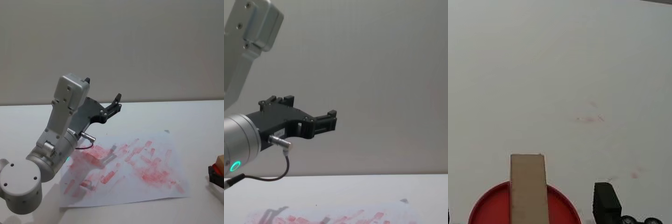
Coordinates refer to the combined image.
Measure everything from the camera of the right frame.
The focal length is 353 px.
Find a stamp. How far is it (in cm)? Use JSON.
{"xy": [528, 192], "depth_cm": 18.2}
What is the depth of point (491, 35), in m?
0.324
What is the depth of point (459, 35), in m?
0.323
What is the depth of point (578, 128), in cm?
25.4
